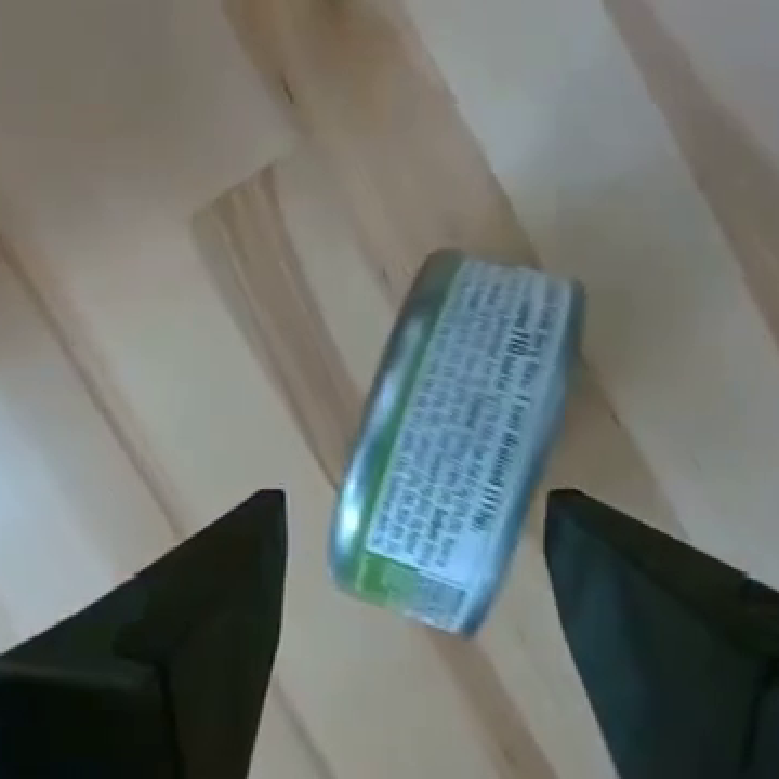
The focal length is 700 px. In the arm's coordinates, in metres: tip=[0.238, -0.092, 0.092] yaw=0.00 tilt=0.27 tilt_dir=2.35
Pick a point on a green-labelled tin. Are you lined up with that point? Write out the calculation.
Green-labelled tin: at (466, 401)
Going straight down, the gripper lands at: (454, 409)
Gap right in the picture ≈ 0.006 m
Gap up in the picture ≈ 0.018 m
Picture right, in the arm's axes = (cos(yaw), sin(yaw)) = (cos(0.00), sin(0.00)) = (1.000, 0.000)
Picture up, in the arm's axes = (-sin(yaw), cos(yaw)) = (0.000, 1.000)
Move = gap right × picture right + gap up × picture up = 0.006 × (1.000, 0.000) + 0.018 × (0.000, 1.000) = (0.006, 0.018) m
Target = tip + move = (0.238, -0.092) + (0.006, 0.018) = (0.244, -0.074) m
Length of the move = √(0.006² + 0.018²) = 0.019 m
Lined up (within 0.02 m)? 0.019 < 0.02, so yes
